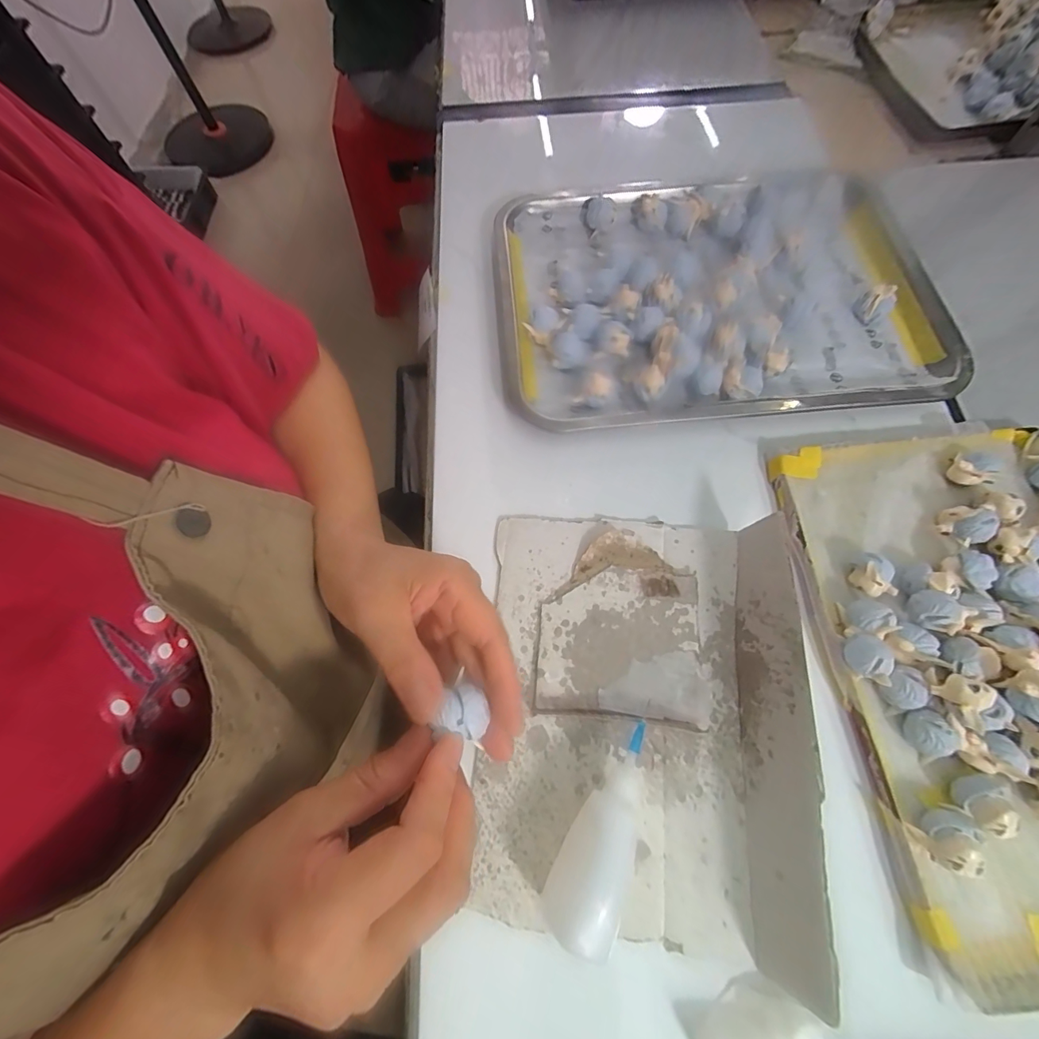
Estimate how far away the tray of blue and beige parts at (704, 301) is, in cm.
37.6
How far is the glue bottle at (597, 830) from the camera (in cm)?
23.7
